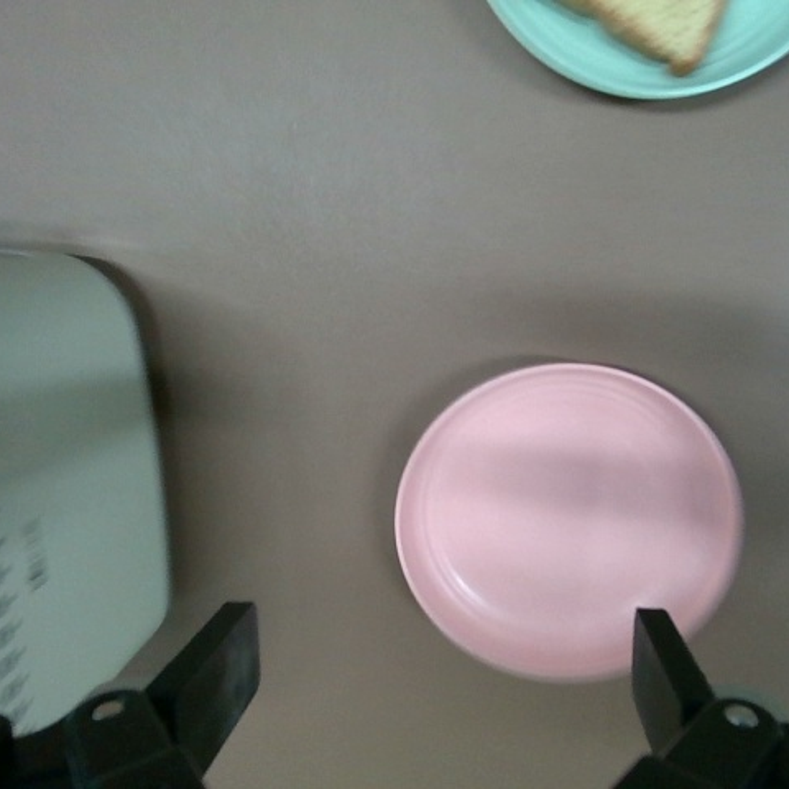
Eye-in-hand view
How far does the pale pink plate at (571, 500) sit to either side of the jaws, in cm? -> Right 6.1 cm.
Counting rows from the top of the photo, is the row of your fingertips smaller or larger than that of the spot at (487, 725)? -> Smaller.
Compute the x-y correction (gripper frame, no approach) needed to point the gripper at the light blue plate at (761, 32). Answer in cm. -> Right 14.6 cm and up 23.1 cm.
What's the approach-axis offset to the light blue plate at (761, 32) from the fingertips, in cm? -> About 16.8 cm.
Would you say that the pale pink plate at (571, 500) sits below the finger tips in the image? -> No.
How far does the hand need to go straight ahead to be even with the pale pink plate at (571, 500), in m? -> About 0.223 m.
